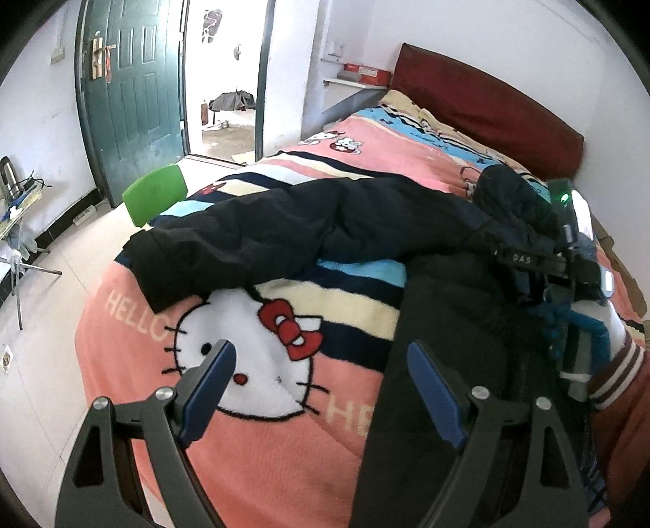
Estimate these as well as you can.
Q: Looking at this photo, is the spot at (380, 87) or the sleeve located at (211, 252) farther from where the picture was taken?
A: the spot at (380, 87)
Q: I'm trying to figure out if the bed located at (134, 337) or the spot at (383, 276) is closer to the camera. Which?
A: the bed located at (134, 337)
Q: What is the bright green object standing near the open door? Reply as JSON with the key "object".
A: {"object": "chair"}
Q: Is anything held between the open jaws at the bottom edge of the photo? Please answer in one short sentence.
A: No, nothing is gripped between those open jaws.
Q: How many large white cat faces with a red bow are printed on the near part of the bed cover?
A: Just one
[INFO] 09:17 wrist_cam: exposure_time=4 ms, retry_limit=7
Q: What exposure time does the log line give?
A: 4 ms
